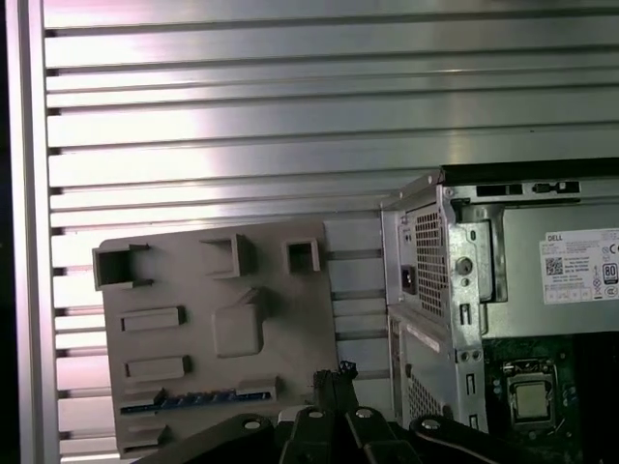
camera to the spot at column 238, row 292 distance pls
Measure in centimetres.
37.0 cm
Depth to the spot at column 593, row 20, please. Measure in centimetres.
39.2 cm
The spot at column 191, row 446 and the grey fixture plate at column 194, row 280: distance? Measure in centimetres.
28.8 cm
